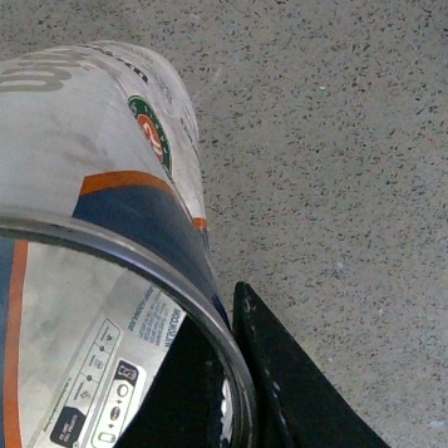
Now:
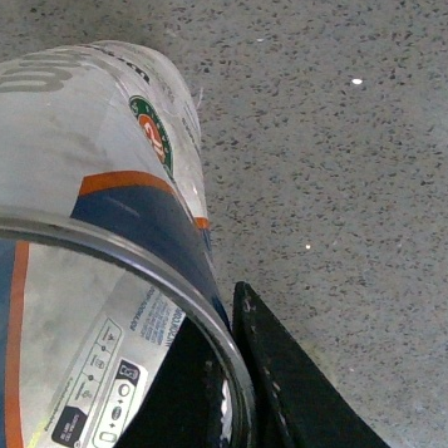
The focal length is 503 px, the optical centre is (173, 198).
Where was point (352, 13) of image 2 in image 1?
[314, 27]
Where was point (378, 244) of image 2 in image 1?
[349, 239]
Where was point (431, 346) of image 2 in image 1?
[404, 340]
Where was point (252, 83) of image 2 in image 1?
[229, 88]
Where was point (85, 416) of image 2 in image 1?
moved
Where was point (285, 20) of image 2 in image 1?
[256, 33]
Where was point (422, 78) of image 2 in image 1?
[381, 86]
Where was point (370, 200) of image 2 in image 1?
[340, 197]
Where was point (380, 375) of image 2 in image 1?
[358, 366]
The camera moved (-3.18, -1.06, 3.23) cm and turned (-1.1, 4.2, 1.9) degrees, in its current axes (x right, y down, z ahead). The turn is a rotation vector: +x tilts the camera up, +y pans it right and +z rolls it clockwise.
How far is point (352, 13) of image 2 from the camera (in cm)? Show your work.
In image 1: (314, 27)
Lens distortion: small
With the camera's turn undone = (314, 27) rotated by (1.1, -4.2, -1.9) degrees = (270, 15)
Parallax in x = 270 - 352 = -82 px
Pixels from centre = 270 - 173 = 97 px
Depth = (focal length * move right - pixels from centre * move ahead) / parallax = (503 * (-3.18) - 97 * 3.23) / (-82) = (-1599.54 - 313.31) / (-82) = -1912.85 / (-82) = 23.3 cm
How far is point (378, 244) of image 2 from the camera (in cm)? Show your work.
In image 1: (349, 239)
Lens distortion: small
With the camera's turn undone = (349, 239) rotated by (1.1, -4.2, -1.9) degrees = (309, 223)
Parallax in x = 309 - 378 = -69 px
Pixels from centre = 309 - 173 = 136 px
Depth = (focal length * move right - pixels from centre * move ahead) / parallax = (503 * (-3.18) - 136 * 3.23) / (-69) = (-1599.54 - 439.28) / (-69) = -2038.82 / (-69) = 29.5 cm
